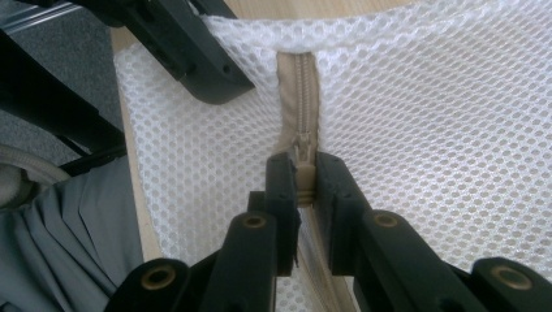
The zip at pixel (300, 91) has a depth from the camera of 12.8 cm.
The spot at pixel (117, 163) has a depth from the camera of 24.4 cm.
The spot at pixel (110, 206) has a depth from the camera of 20.5 cm.
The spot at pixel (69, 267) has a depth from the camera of 19.5 cm.
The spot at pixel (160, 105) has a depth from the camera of 12.4 cm.
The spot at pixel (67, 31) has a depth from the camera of 94.9 cm.
